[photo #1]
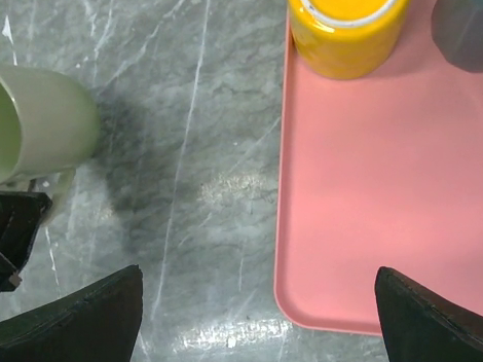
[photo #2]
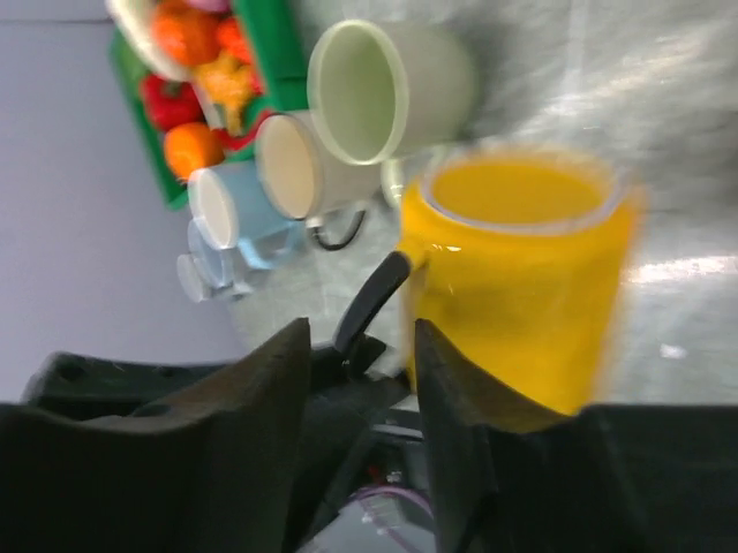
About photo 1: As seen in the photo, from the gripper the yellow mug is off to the right.
